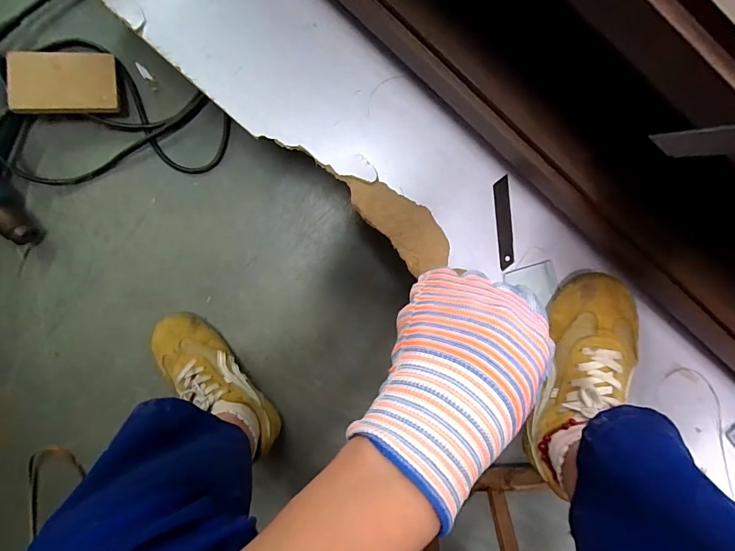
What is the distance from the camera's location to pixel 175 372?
0.58 m

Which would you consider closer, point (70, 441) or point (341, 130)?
point (341, 130)

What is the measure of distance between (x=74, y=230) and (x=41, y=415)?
1.161ft

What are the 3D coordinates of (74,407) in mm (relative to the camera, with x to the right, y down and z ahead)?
(-461, 208, 614)

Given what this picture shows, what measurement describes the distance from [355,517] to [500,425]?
0.08 meters

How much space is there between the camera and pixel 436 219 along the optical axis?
44.0 centimetres

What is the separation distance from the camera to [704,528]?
18.6 centimetres

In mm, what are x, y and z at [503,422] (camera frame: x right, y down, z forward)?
(63, 69, 184)

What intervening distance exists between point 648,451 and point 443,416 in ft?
0.47

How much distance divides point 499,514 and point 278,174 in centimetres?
62.1

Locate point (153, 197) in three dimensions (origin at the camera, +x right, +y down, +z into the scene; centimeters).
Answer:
(-32.4, -11.8, 59.3)

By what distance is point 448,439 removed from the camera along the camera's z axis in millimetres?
170

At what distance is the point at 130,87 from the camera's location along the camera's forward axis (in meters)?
0.57

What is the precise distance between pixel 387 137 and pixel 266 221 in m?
0.24

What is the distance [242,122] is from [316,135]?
0.08 meters

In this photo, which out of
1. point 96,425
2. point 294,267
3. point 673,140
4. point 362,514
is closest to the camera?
point 362,514

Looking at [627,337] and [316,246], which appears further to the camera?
[316,246]

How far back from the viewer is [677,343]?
1.542 feet

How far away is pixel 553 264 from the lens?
45.1cm

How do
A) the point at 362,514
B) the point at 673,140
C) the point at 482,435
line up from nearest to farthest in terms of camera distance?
the point at 362,514 < the point at 482,435 < the point at 673,140

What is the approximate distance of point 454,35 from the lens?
0.34m

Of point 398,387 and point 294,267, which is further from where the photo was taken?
point 294,267

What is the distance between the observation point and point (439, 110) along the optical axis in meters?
0.42
